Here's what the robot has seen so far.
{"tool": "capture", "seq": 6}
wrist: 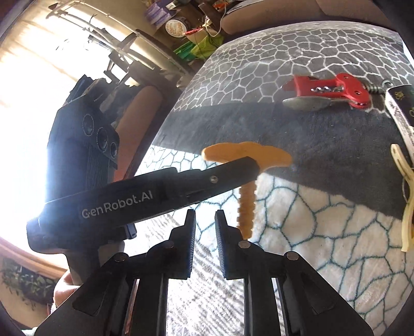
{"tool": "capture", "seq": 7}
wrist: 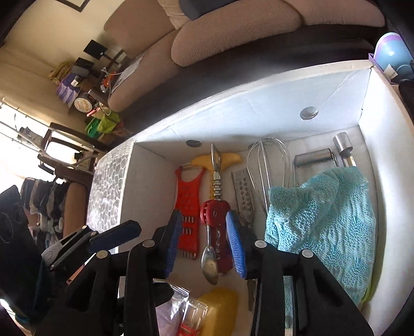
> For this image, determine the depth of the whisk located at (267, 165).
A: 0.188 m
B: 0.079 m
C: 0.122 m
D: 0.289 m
A
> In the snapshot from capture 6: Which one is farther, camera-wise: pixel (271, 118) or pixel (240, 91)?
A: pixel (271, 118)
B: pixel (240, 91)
B
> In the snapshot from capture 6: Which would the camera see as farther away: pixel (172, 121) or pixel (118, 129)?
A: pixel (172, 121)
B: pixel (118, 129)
B
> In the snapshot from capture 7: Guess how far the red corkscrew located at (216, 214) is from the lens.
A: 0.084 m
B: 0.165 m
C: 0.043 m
B
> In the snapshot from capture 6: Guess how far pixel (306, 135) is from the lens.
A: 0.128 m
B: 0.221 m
A
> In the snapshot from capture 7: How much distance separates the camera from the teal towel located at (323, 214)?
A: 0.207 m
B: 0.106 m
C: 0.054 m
B
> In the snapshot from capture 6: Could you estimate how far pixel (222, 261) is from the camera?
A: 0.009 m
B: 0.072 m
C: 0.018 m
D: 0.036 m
B
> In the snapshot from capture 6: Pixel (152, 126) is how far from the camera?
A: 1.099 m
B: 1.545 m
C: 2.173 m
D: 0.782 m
D
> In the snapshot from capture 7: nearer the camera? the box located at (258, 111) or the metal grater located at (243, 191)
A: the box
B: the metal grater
A
